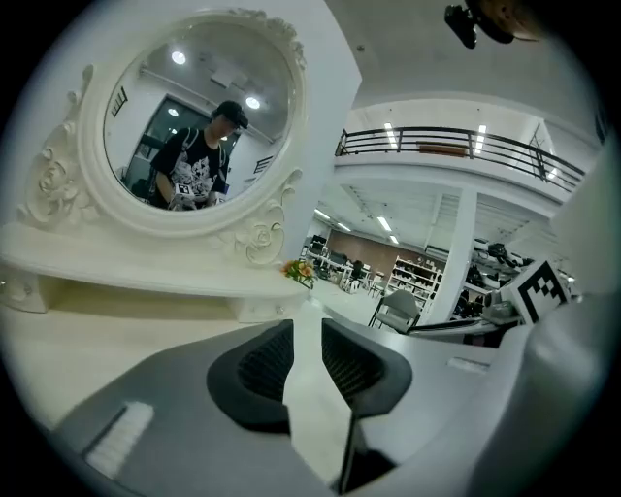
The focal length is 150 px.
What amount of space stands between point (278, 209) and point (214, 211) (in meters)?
0.176

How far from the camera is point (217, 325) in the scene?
0.853ft

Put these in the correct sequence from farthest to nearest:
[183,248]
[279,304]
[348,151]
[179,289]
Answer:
1. [348,151]
2. [279,304]
3. [183,248]
4. [179,289]

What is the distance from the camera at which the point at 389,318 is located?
5.747 feet

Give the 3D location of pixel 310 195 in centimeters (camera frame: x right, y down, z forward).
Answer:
(-0.1, -19.9, 54.6)

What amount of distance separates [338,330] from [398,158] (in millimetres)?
2981

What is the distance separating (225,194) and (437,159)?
9.468 ft

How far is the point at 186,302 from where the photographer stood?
272mm

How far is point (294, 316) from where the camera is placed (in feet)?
1.348

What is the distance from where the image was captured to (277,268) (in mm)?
475

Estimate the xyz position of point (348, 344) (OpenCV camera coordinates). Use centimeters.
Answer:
(2.1, 5.5, 7.4)

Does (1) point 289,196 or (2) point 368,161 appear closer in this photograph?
(1) point 289,196

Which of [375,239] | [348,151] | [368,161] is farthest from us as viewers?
[375,239]

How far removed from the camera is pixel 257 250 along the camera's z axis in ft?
1.310

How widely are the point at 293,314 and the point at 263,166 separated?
0.437 m

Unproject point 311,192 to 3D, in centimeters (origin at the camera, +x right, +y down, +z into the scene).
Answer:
(0.3, -21.1, 54.6)

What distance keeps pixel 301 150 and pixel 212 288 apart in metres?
0.455

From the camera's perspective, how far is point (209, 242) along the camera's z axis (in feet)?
1.000

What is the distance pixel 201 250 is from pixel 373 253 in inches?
215.13

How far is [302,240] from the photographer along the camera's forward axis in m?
0.583

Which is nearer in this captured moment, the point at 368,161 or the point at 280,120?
the point at 280,120

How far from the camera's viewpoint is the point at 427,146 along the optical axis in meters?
2.041

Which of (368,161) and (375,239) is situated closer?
(368,161)
